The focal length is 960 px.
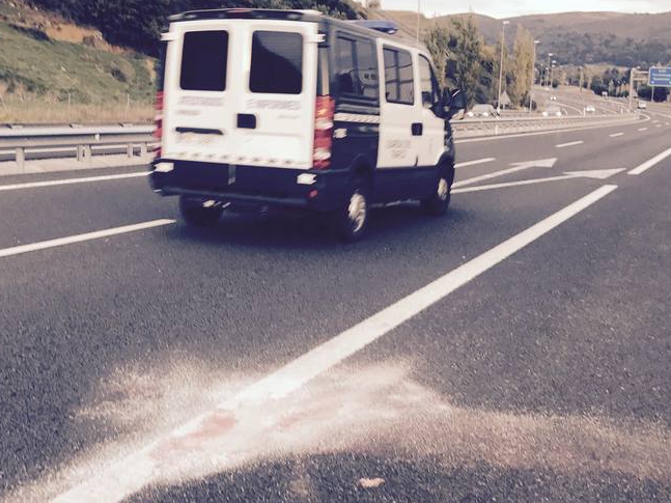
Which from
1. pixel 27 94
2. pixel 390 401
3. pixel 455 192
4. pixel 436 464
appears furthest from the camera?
pixel 27 94

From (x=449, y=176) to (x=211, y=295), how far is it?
6608 millimetres

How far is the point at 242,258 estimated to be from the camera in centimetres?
903

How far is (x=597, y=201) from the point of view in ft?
52.1

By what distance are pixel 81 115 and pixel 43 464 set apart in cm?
3205

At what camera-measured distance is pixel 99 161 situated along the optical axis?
17.9 meters

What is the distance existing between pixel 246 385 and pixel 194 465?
114 cm

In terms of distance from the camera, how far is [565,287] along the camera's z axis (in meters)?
8.52

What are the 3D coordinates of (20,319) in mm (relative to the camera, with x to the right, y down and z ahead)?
(-2092, 458, 6190)

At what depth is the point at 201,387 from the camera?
506cm

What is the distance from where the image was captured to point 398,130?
11.3m

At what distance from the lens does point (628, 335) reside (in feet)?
22.9

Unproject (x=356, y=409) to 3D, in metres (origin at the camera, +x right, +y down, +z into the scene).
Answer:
(0.10, 0.79, 4.90)

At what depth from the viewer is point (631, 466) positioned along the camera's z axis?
4469mm

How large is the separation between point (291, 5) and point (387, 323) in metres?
71.8

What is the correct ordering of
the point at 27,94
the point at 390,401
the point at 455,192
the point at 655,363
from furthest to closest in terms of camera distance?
the point at 27,94 → the point at 455,192 → the point at 655,363 → the point at 390,401

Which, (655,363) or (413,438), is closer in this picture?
(413,438)

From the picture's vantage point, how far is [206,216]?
1082 centimetres

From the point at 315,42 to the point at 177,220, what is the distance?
9.95 feet

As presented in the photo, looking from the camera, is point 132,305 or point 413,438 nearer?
point 413,438

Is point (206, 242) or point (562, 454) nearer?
point (562, 454)

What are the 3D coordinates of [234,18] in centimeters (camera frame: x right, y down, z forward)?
(-104, -241, 974)

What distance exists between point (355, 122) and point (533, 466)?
6.23m
